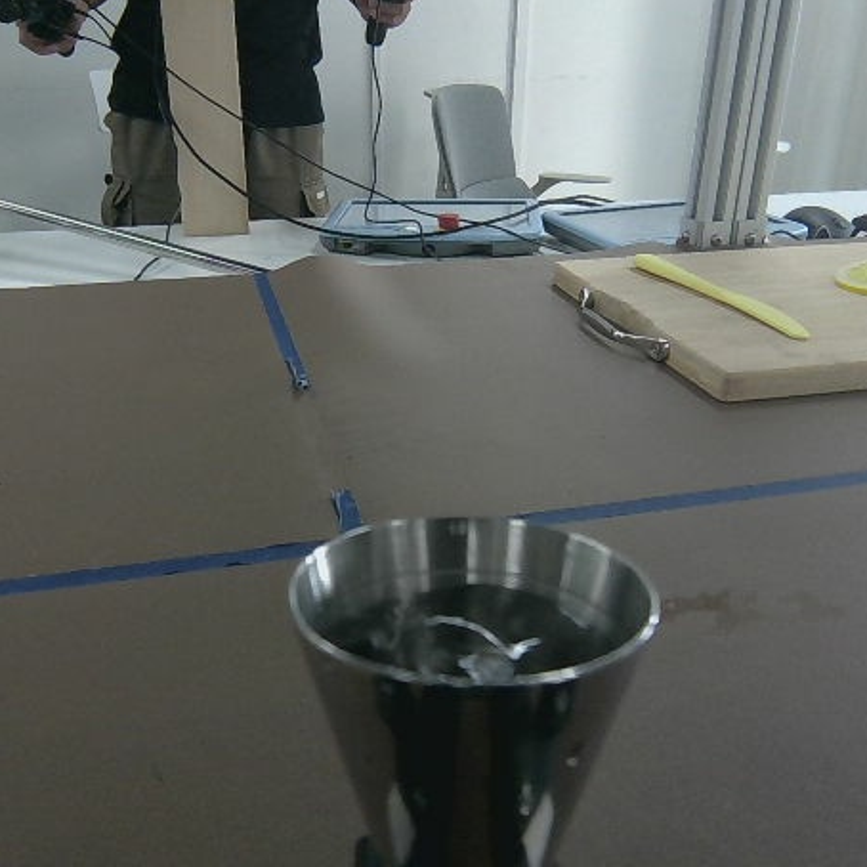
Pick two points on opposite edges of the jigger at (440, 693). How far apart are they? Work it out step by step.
Real span ≈ 5.9 cm
Edges: (317, 693), (623, 693)
Span in the image = 623 − 317 = 306 px
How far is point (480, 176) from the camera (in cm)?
225.3
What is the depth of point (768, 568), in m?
0.33
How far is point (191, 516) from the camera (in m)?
0.37
